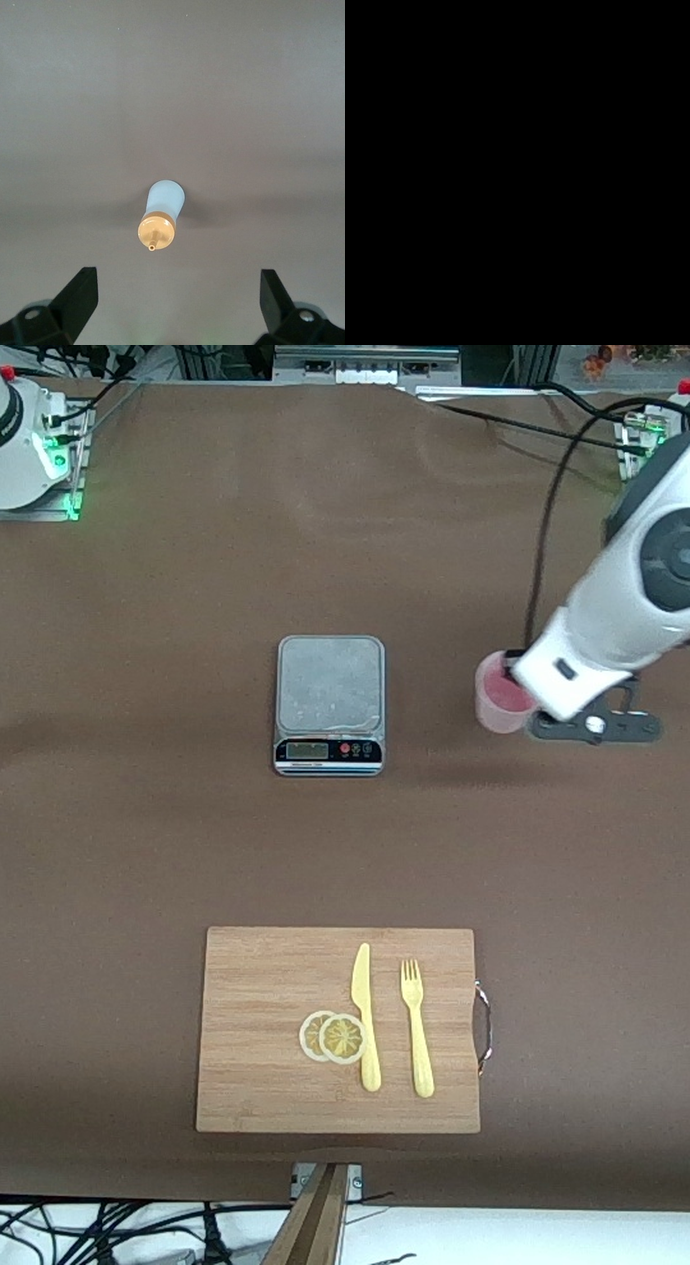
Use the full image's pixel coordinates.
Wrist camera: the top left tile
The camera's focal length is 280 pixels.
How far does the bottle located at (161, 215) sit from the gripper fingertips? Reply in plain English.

Straight-line range from the fingertips to the bottle located at (161, 215): 9.5 inches.

